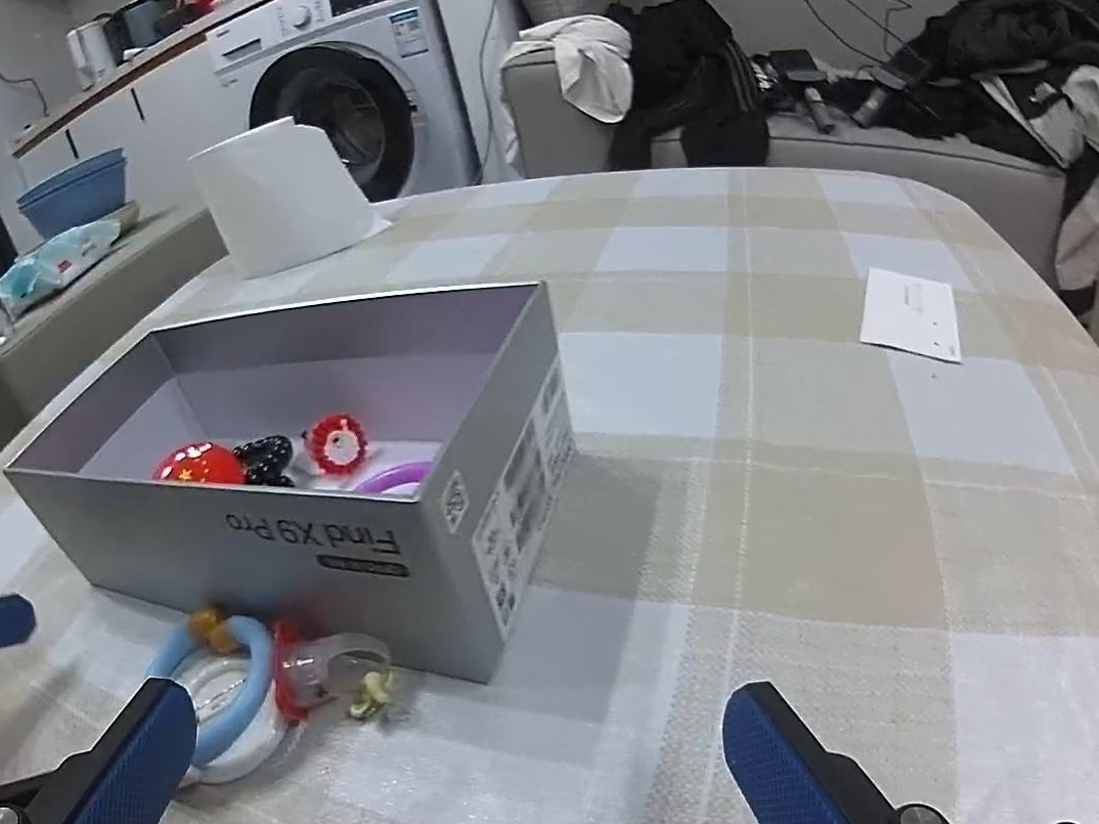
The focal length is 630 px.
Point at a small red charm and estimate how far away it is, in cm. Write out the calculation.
Position in the image: (336, 442)
Endpoints: (316, 467), (359, 424)
Span in the image = sqrt((359 - 316)^2 + (467 - 424)^2) = 61 px
Real span ≈ 2.3 cm
Depth = focal length * real span / span in the image = 630 * 2.3 / 61 = 23.8 cm
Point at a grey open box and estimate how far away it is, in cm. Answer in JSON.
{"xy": [282, 529], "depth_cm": 13.9}
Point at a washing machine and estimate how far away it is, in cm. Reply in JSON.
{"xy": [344, 79], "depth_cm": 116.2}
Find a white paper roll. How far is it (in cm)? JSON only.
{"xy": [282, 212], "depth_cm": 44.9}
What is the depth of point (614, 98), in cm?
91.1
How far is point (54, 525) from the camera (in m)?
0.201
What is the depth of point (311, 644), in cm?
16.2
